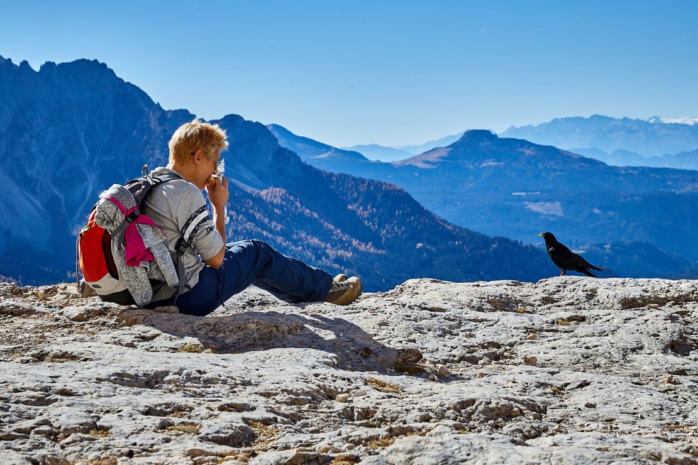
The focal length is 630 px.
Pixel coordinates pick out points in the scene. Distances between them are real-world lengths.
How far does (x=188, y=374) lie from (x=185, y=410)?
773 millimetres

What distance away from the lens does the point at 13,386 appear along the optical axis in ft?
17.0

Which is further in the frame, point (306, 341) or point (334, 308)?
point (334, 308)

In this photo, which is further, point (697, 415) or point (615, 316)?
point (615, 316)

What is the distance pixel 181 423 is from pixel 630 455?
3.32 meters

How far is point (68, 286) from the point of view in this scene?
1083 cm

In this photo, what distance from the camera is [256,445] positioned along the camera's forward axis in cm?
474

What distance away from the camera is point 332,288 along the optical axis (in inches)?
401

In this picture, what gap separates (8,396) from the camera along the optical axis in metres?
5.00

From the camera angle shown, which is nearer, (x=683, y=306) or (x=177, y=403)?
(x=177, y=403)

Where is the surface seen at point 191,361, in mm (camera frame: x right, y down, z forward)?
(-1588, 1297, 6370)

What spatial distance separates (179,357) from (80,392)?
1363mm

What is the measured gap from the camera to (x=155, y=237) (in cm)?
747

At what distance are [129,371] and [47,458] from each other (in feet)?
5.62

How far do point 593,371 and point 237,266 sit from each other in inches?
183

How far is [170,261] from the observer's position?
7.59 m

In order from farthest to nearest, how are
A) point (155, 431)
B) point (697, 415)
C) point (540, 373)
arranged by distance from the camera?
point (540, 373) → point (697, 415) → point (155, 431)

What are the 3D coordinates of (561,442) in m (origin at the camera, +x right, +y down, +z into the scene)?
(1.62, 1.59, 4.77)

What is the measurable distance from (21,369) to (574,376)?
5485mm

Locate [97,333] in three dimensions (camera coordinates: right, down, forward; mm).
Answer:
(-3075, 1237, 7747)

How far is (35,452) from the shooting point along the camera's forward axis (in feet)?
13.9

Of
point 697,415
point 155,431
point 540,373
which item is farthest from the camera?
point 540,373

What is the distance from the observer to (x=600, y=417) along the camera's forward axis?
225 inches
